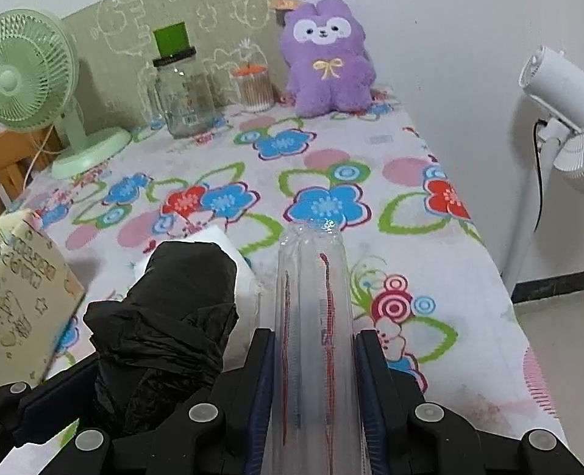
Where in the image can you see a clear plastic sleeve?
(317, 366)

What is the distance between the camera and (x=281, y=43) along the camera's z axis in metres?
0.56

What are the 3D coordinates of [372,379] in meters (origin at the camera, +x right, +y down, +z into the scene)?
(0.021, 0.037, 0.091)

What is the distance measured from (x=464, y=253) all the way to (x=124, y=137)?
62.3 centimetres

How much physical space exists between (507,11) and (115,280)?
2.564 feet

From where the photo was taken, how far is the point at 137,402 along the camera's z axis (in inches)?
4.23

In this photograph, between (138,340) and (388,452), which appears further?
(138,340)

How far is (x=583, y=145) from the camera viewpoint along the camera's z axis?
1.595ft

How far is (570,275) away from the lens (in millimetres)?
972

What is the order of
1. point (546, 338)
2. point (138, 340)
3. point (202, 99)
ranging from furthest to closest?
point (546, 338)
point (202, 99)
point (138, 340)

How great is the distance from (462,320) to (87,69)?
79.8 centimetres

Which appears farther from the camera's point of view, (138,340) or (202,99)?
(202,99)

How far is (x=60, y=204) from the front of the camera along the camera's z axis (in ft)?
1.65

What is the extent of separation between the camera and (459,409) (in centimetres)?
17.7

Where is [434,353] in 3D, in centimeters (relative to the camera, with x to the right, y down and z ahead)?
(8.7, 7.1, 21.1)

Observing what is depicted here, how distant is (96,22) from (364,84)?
0.54 m

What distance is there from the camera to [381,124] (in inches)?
19.54

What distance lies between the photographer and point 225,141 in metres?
0.54
